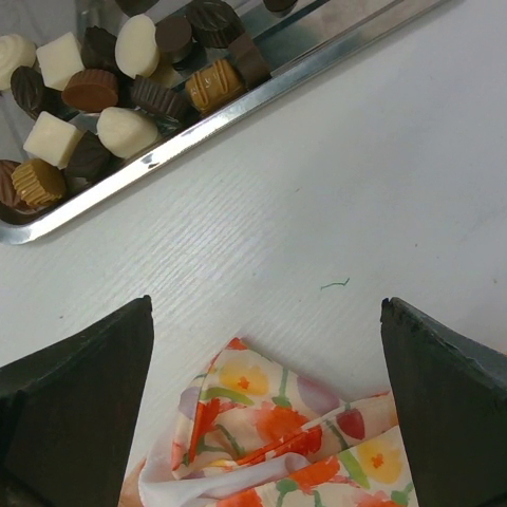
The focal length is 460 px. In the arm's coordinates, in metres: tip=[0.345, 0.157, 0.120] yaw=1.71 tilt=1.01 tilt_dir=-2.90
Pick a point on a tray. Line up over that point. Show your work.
Tray: at (307, 39)
Where the gripper would land: (300, 306)
Gap right in the image ≈ 0.007 m
Gap up in the image ≈ 0.159 m
Image right, in the arm's axes = (cos(yaw), sin(yaw)) = (cos(1.71), sin(1.71)) = (-0.139, 0.990)
Image up, in the arm's axes = (-sin(yaw), cos(yaw)) = (-0.990, -0.139)
Move = gap right * image right + gap up * image up = 0.007 * (-0.139, 0.990) + 0.159 * (-0.990, -0.139) = (-0.158, -0.015) m
Goal = tip + move = (0.345, 0.157) + (-0.158, -0.015) = (0.187, 0.142) m
Length of the move = sqrt((-0.158)^2 + (-0.015)^2) = 0.159 m
Lined up before the move (within 0.02 m)? 0.159 >= 0.02, so no
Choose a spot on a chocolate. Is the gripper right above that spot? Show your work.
Chocolate: at (251, 66)
Where the gripper would land: (300, 306)
Gap right in the image ≈ -0.024 m
Gap up in the image ≈ 0.136 m
Image right, in the arm's axes = (cos(yaw), sin(yaw)) = (cos(1.71), sin(1.71)) = (-0.139, 0.990)
Image up, in the arm's axes = (-sin(yaw), cos(yaw)) = (-0.990, -0.139)
Move = gap right * image right + gap up * image up = -0.024 * (-0.139, 0.990) + 0.136 * (-0.990, -0.139) = (-0.131, -0.043) m
Goal = tip + move = (0.345, 0.157) + (-0.131, -0.043) = (0.214, 0.114) m
Length of the move = sqrt((-0.131)^2 + (-0.043)^2) = 0.138 m
Lined up (within 0.02 m)? 0.138 >= 0.02, so no
